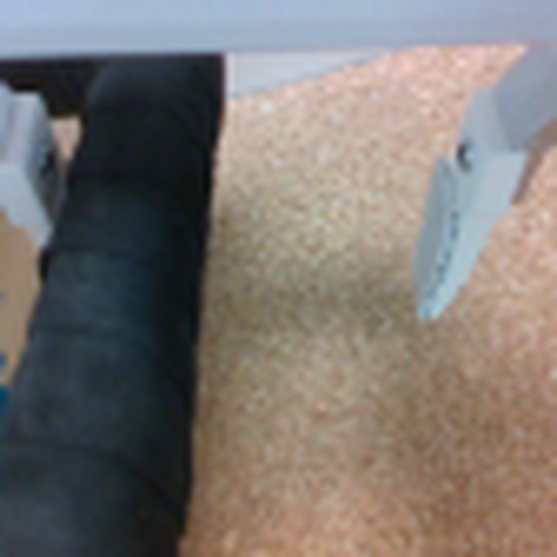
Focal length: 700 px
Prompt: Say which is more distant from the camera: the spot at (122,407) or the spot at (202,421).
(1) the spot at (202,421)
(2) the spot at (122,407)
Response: (1) the spot at (202,421)

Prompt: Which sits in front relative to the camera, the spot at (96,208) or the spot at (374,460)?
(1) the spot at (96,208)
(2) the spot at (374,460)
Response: (1) the spot at (96,208)

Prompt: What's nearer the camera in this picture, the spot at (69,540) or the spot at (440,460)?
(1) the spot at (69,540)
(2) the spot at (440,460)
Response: (1) the spot at (69,540)

